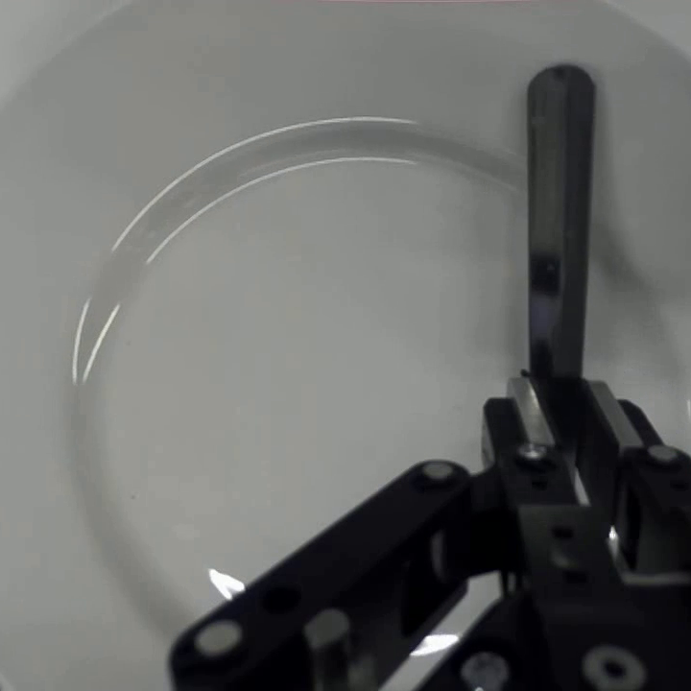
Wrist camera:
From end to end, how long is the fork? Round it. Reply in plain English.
Around 0.08 meters long.

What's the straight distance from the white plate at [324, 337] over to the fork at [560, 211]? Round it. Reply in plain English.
Roughly 0.08 meters.

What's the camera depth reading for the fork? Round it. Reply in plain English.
Depth: 0.17 meters.

